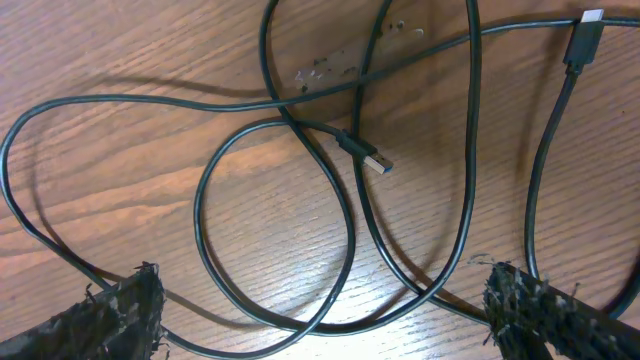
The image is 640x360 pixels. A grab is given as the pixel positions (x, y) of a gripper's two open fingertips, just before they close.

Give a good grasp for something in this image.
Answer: [[335, 167], [367, 119]]

